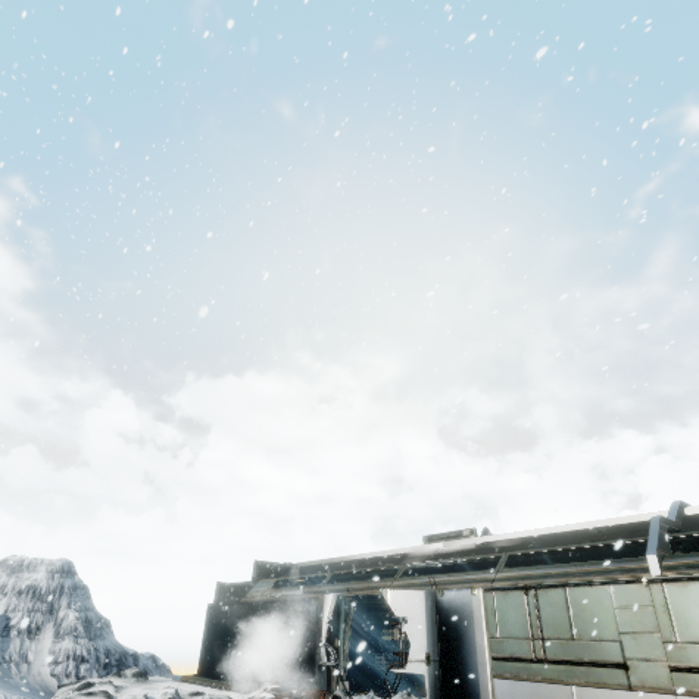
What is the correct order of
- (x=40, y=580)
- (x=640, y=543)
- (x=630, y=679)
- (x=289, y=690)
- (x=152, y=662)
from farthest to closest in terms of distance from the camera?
(x=152, y=662) → (x=40, y=580) → (x=289, y=690) → (x=640, y=543) → (x=630, y=679)

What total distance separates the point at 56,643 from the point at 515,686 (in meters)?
18.4

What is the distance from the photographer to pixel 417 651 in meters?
11.0

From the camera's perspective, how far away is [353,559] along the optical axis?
1826 centimetres

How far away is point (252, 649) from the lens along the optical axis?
16389mm

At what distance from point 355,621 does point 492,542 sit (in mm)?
13837

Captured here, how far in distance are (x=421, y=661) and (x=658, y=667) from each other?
5313 millimetres

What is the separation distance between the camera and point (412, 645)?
11.1 metres

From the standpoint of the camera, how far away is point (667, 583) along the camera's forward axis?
8.14 metres

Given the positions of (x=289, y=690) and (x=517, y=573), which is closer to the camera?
(x=517, y=573)

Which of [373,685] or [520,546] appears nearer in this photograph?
[520,546]

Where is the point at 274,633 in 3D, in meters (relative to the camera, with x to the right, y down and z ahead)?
(-2.64, 10.24, 15.81)

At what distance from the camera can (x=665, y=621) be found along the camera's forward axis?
7914 millimetres

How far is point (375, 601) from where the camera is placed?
21903 millimetres

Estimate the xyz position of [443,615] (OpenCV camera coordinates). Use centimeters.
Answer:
(241, 693, 1137)

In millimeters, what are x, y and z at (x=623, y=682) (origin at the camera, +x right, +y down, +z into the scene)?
(5015, 6179, 7998)

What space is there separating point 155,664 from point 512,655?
2046 centimetres

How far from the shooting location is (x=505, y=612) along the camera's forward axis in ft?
33.1

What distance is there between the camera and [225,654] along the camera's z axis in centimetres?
1751

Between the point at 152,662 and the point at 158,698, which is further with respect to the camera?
the point at 152,662

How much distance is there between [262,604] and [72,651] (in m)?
8.35

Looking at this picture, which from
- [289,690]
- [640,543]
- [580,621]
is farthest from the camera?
[289,690]

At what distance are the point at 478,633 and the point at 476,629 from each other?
119 millimetres
